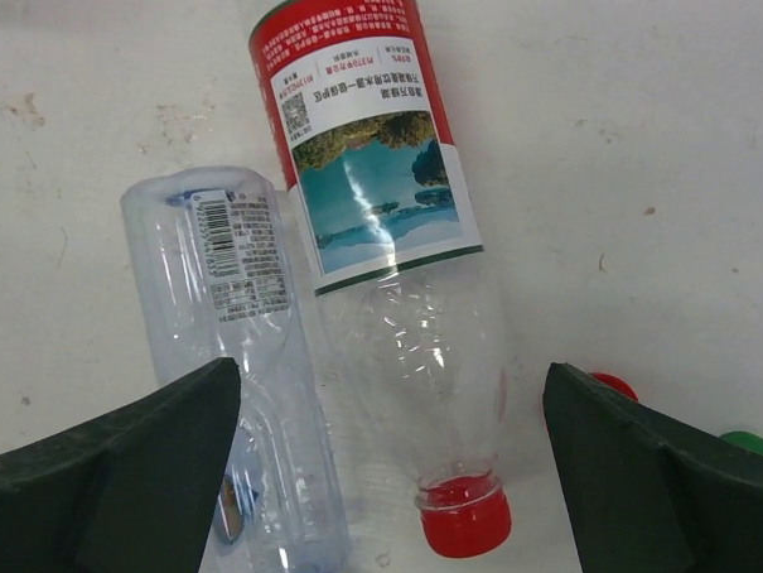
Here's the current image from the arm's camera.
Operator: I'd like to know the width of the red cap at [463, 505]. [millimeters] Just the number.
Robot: 30
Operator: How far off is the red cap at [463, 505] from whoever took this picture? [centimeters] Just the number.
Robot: 18.7
